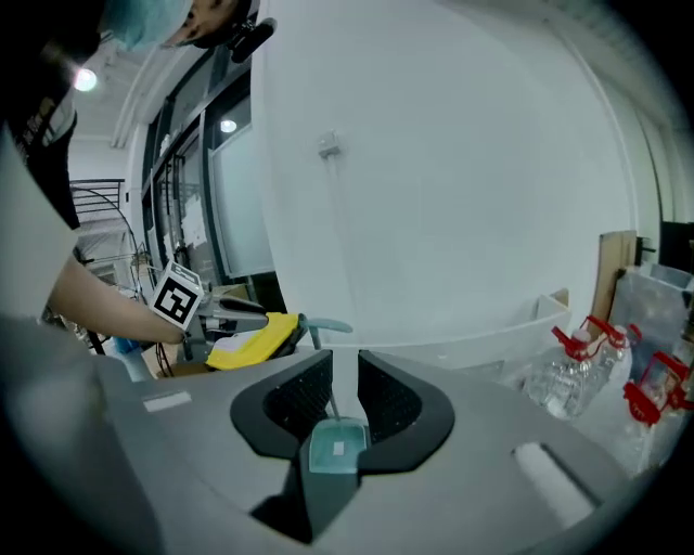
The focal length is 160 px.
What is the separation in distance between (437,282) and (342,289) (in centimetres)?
38.3

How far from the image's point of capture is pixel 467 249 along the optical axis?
0.522 meters

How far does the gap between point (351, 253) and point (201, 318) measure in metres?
0.527

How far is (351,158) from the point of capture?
55.5cm

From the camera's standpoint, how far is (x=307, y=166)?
605 millimetres

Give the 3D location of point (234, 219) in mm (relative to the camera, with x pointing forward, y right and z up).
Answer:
(1179, -929, 430)

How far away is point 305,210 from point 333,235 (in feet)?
0.536

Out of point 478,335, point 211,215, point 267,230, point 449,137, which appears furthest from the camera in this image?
point 211,215

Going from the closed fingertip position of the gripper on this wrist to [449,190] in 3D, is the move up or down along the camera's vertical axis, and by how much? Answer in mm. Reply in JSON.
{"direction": "up", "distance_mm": 341}

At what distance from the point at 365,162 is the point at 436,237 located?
38.3cm

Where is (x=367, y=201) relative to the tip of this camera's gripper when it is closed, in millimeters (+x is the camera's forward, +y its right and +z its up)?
(475, 83, 314)

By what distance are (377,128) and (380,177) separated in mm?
202

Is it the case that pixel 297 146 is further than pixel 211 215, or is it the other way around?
pixel 211 215

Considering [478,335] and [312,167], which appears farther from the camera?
[312,167]

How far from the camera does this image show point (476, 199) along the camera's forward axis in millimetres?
474

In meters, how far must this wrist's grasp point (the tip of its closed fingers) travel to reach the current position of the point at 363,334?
0.651

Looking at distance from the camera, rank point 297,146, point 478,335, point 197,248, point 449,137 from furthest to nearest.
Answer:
point 197,248 > point 297,146 > point 449,137 > point 478,335

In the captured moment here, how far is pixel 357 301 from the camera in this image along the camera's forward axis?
0.682 m

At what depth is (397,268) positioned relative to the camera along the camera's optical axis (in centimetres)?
60.8

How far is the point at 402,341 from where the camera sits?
665mm

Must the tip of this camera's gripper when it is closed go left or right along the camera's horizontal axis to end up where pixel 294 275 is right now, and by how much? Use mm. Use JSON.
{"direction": "left", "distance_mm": 232}

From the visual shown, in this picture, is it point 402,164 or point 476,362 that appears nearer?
point 476,362

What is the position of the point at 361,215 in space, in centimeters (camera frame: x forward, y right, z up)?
(59.8, 5.6, 21.1)

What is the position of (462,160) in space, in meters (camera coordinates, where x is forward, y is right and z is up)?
(0.454, 0.418, 0.399)

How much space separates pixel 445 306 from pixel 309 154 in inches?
32.55

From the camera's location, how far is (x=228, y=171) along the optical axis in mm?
1095

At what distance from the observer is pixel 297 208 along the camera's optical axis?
659 millimetres
